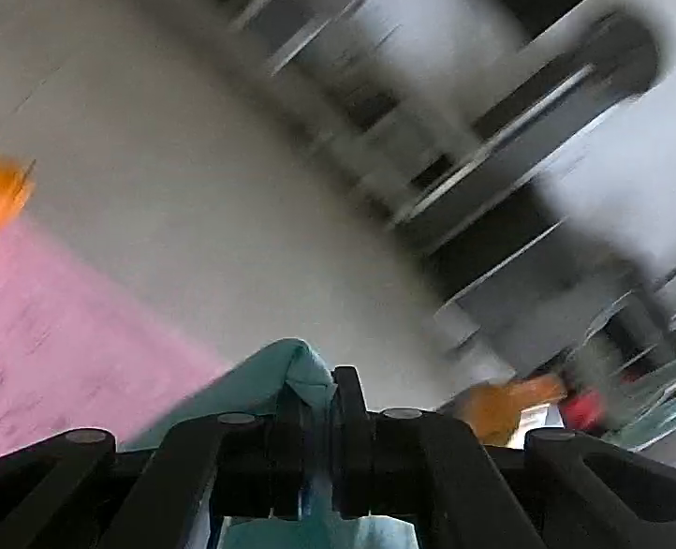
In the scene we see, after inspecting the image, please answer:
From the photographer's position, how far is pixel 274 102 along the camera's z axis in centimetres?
248.4

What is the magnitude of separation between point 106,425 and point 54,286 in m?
0.151

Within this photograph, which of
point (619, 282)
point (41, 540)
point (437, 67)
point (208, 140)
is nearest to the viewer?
point (41, 540)

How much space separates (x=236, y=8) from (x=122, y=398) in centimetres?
182.6

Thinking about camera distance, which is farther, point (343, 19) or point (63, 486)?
point (343, 19)

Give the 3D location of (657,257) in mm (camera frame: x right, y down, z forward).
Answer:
(1406, -58, 2846)

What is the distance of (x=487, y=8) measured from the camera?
2.283 m

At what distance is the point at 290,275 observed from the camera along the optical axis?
1.990m

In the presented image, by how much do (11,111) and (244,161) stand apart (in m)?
0.912

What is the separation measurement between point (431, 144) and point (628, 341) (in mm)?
1102

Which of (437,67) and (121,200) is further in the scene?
(437,67)

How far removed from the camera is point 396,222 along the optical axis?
255.4 centimetres

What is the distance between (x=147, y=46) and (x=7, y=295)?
1681 mm

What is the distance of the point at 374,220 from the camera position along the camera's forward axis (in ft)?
8.681

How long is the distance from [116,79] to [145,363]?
1348 mm

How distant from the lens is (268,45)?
217.9cm

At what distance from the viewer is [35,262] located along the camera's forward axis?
0.647 meters

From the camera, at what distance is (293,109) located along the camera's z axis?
2299 mm

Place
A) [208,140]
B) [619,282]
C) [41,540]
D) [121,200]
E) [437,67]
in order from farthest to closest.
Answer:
1. [619,282]
2. [437,67]
3. [208,140]
4. [121,200]
5. [41,540]

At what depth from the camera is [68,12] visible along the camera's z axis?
1789 millimetres

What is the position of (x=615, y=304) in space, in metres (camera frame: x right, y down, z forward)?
(1.049, 0.123, 2.498)

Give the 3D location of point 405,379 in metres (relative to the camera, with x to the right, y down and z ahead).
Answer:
(0.214, 0.334, 2.187)

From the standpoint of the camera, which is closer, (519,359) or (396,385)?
(396,385)
